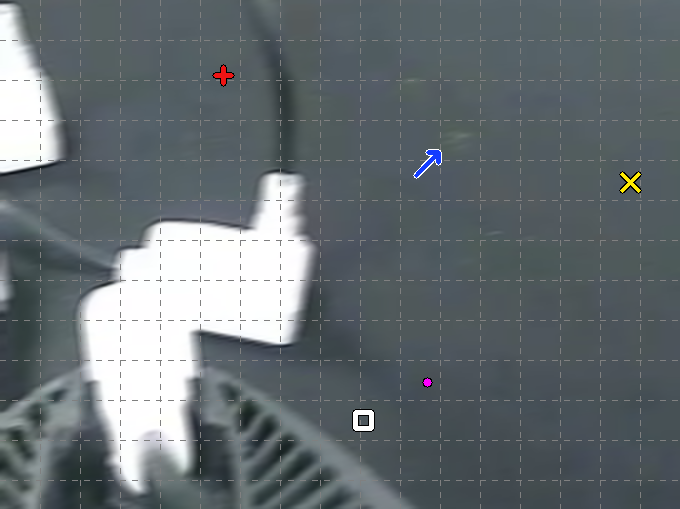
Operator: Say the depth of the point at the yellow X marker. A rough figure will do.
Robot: Close to 342 mm.
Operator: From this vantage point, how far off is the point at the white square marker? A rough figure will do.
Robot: I'd estimate 278 mm.
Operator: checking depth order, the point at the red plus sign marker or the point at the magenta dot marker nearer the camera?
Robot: Going with the point at the magenta dot marker.
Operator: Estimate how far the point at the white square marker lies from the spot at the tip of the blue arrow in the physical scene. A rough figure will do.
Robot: The distance is about 106 mm.
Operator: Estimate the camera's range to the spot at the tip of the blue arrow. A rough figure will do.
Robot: I'd estimate 339 mm.
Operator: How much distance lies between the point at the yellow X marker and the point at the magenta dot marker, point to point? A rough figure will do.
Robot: 109 mm or so.
